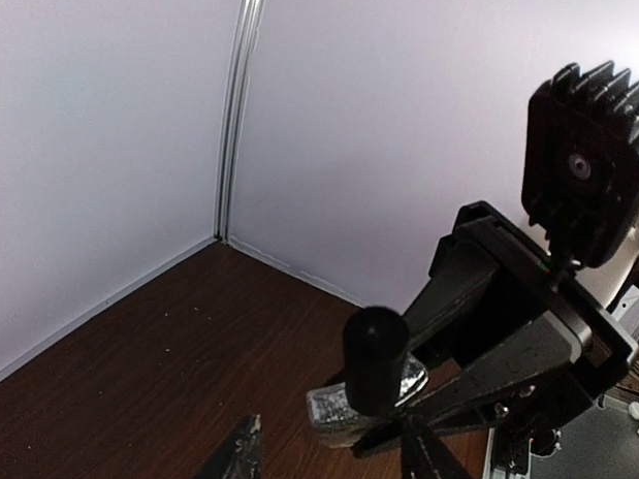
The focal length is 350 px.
farther from lens, the spot at pixel (195, 334) or the spot at pixel (291, 185): The spot at pixel (291, 185).
farther from viewpoint the spot at pixel (369, 278) vs the spot at pixel (99, 380): The spot at pixel (369, 278).
camera depth of the spot at pixel (262, 20): 648 mm.
